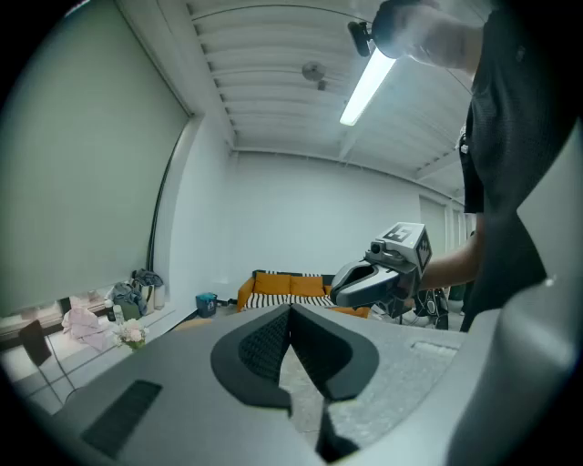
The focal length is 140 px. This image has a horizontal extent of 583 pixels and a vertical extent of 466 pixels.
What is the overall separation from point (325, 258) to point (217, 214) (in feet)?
6.47

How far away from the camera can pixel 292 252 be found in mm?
2269

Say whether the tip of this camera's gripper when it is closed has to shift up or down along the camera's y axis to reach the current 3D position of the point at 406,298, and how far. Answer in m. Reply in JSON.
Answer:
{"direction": "down", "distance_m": 0.055}

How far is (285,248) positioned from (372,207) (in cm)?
183.6

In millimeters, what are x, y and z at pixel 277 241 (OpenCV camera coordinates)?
(-218, 152, 2270)

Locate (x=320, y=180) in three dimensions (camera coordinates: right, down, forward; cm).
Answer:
(54.6, -95.8, 241.2)

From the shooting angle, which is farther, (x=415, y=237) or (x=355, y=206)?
(x=355, y=206)

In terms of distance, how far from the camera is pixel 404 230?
21.3 centimetres

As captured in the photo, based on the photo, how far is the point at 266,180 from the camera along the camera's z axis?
234.7 centimetres

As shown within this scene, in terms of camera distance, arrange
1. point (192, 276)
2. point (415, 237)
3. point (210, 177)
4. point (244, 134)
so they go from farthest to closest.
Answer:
1. point (244, 134)
2. point (210, 177)
3. point (192, 276)
4. point (415, 237)

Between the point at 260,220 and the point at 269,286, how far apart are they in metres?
1.07

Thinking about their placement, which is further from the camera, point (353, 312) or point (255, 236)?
point (255, 236)

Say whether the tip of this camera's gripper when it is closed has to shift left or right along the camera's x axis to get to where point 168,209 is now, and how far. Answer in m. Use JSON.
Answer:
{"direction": "left", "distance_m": 1.272}

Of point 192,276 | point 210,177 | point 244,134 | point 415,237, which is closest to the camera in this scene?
point 415,237

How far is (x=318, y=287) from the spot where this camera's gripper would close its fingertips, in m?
2.09

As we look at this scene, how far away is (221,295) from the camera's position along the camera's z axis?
6.919ft

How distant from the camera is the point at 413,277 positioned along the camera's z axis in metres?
0.17

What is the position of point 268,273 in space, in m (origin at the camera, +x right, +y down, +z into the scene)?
(-0.349, 0.646, 2.098)

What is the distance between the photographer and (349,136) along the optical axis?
6.031ft

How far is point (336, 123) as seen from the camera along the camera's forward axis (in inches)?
69.08

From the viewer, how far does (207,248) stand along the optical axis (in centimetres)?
185.1

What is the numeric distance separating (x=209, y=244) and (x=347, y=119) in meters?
2.48

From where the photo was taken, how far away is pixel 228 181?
2297mm

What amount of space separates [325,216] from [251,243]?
4.429 ft

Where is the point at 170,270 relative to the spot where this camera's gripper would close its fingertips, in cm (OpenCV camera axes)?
(-122.0, 33.5, 99.9)

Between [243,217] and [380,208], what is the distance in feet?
8.55

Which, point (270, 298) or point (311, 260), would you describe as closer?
point (270, 298)
